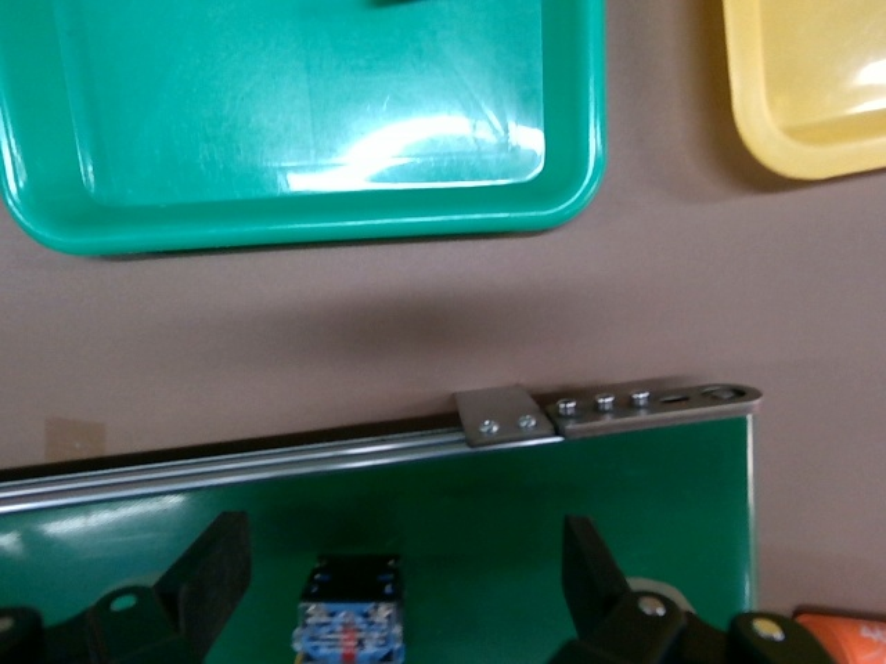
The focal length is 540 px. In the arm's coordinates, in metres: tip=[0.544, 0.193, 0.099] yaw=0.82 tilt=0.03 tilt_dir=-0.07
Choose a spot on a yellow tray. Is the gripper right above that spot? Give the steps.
Yellow tray: pixel (807, 61)
Going straight down, the gripper lands at: (414, 481)
Offset right in the picture ≈ 0.181 m
Offset up in the picture ≈ 0.169 m
Picture right, in the arm's axes = (cos(yaw), sin(yaw)) = (cos(0.82), sin(0.82)) = (0.682, 0.731)
Picture up, in the arm's axes = (-sin(yaw), cos(yaw)) = (-0.731, 0.682)
Move = offset right * picture right + offset up * picture up = 0.181 * (0.682, 0.731) + 0.169 * (-0.731, 0.682) = (0.000, 0.248) m
Target = tip + move = (0.544, 0.193) + (0.000, 0.248) = (0.544, 0.441) m
Distance to move = sqrt(0.000^2 + 0.248^2) = 0.248 m
Lined up (within 0.02 m)? 0.248 >= 0.02, so no
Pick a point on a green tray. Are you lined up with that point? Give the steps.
Green tray: pixel (168, 123)
Going straight down, the gripper lands at: (414, 481)
Offset right in the picture ≈ -0.110 m
Offset up in the picture ≈ 0.145 m
Picture right, in the arm's axes = (cos(yaw), sin(yaw)) = (cos(0.82), sin(0.82)) = (0.682, 0.731)
Picture up, in the arm's axes = (-sin(yaw), cos(yaw)) = (-0.731, 0.682)
Move = offset right * picture right + offset up * picture up = -0.110 * (0.682, 0.731) + 0.145 * (-0.731, 0.682) = (-0.181, 0.018) m
Target = tip + move = (0.544, 0.193) + (-0.181, 0.018) = (0.363, 0.211) m
Distance to move = sqrt((-0.181)^2 + 0.018^2) = 0.182 m
Lined up (within 0.02 m)? 0.182 >= 0.02, so no
